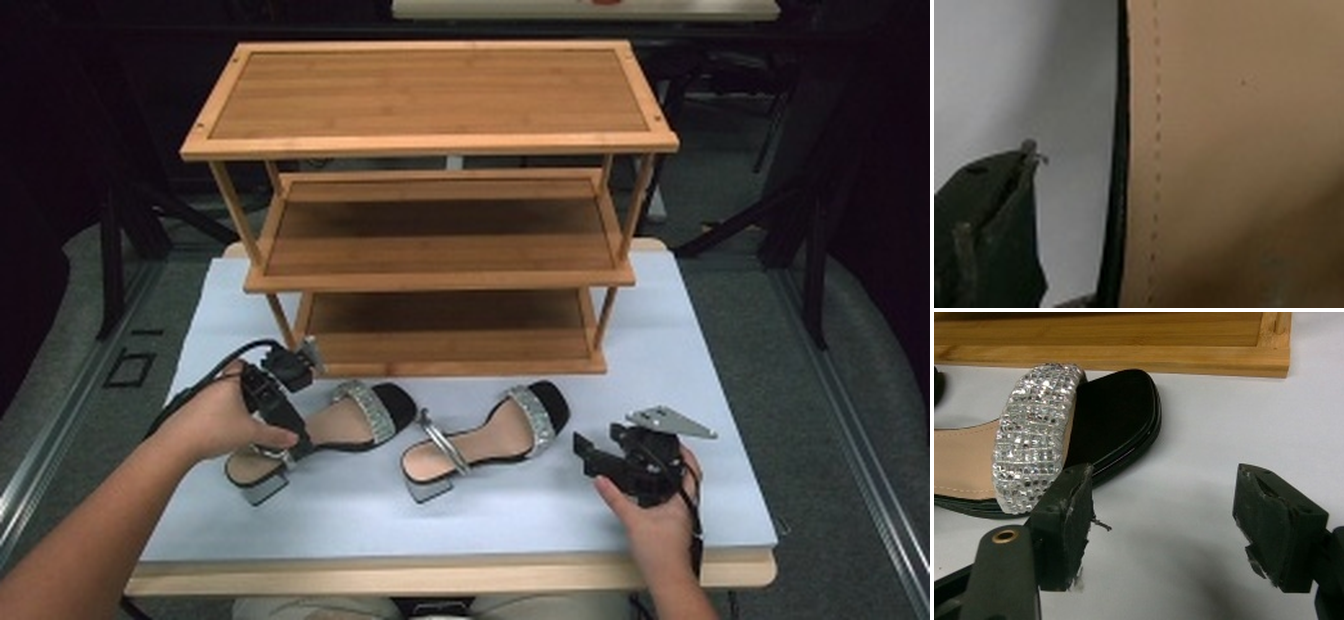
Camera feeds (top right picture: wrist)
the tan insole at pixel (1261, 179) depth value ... 9.0cm
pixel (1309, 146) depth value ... 8.9cm
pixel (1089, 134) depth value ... 13.8cm
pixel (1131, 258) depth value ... 9.1cm
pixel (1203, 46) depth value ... 9.0cm
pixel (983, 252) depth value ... 7.7cm
